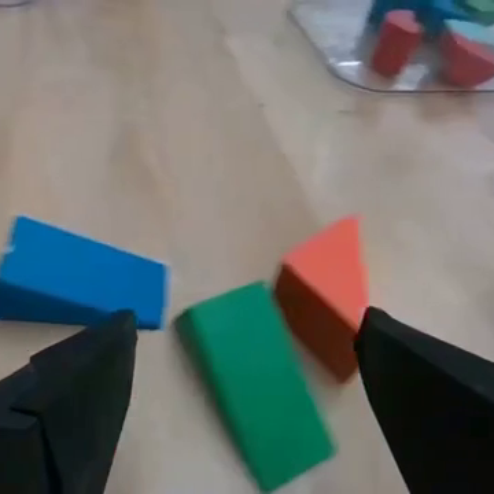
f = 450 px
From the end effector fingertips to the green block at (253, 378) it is 3.6cm.
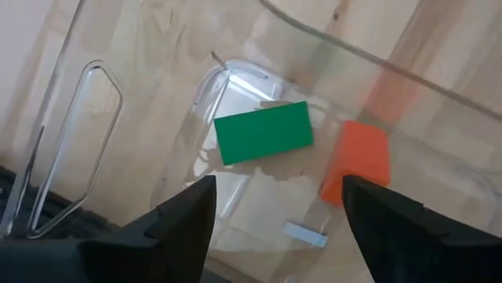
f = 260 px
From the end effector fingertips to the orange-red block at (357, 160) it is 6.9cm.
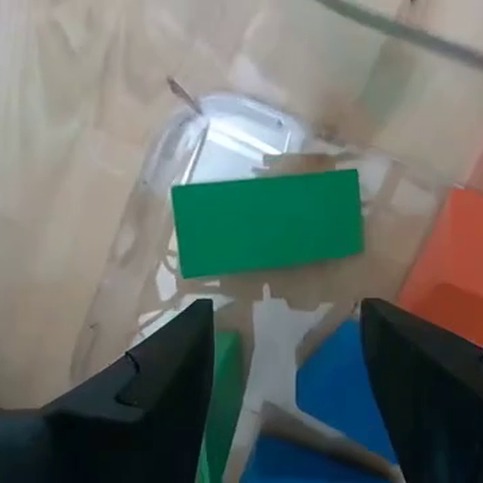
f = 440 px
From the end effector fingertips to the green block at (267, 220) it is 4.4cm.
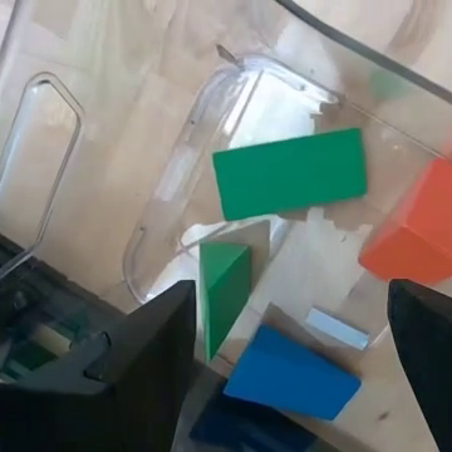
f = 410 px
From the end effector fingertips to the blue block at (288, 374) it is 12.0cm.
